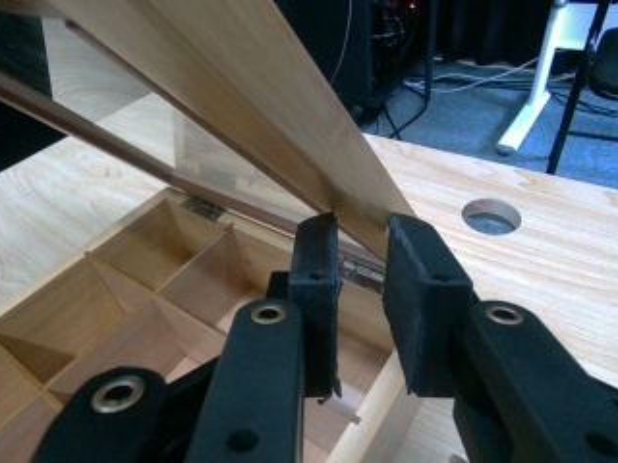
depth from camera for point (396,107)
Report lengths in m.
1.843 metres
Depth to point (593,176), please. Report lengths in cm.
131.2 centimetres
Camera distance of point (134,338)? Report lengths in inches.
9.7 inches
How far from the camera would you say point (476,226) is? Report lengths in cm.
36.9 centimetres
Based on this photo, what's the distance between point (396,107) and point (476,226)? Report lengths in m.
1.590 metres
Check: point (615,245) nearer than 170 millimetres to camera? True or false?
false
